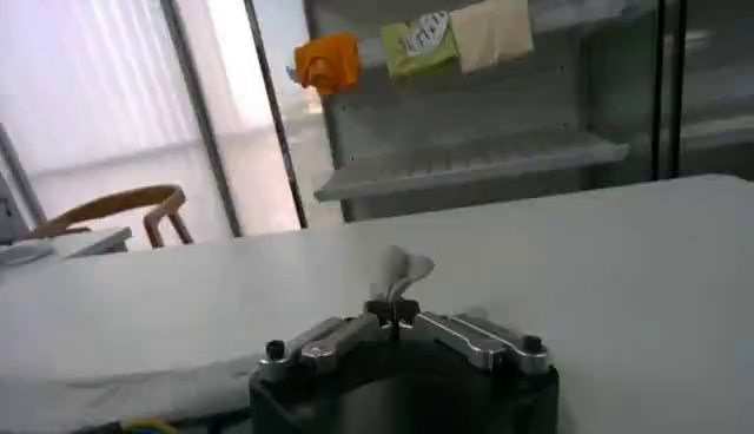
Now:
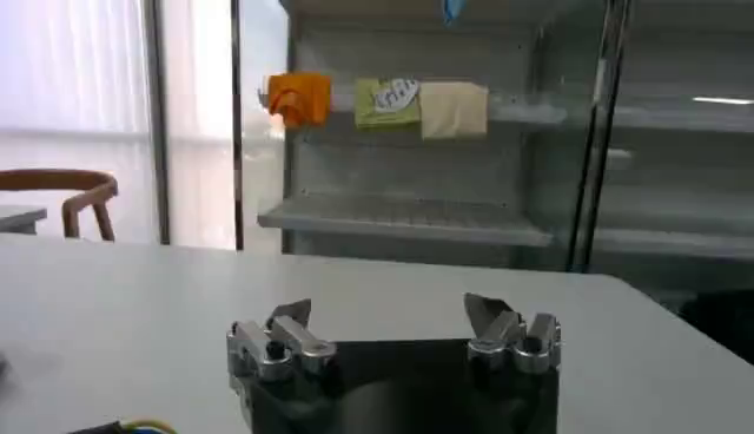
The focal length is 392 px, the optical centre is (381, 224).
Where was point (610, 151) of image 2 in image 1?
[689, 33]
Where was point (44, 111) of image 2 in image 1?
[107, 140]
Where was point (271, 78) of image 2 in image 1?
[296, 50]
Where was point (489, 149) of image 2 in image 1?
[538, 67]
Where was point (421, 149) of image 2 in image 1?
[463, 87]
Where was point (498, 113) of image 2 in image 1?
[544, 22]
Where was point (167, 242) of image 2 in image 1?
[239, 234]
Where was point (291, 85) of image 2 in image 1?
[317, 53]
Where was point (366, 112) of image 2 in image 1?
[399, 60]
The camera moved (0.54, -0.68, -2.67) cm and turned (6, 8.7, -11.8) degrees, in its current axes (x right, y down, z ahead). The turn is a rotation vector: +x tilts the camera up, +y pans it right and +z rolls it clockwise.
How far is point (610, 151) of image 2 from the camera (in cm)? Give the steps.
Same point in image 1: (689, 33)
Lens distortion: small
Without the rotation = (689, 33) rotated by (-6, -8.7, 11.8) degrees = (618, 149)
Shift in x = 618 - 610 = 8 px, too small to triangulate
Depth by eye ~ 146.1 cm
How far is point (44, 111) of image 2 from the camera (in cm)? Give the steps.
Same point in image 1: (107, 140)
Lens distortion: small
Without the rotation = (107, 140) rotated by (-6, -8.7, 11.8) degrees = (39, 109)
Shift in x = 39 - 44 = -5 px, too small to triangulate
Depth by eye ~ 185.6 cm
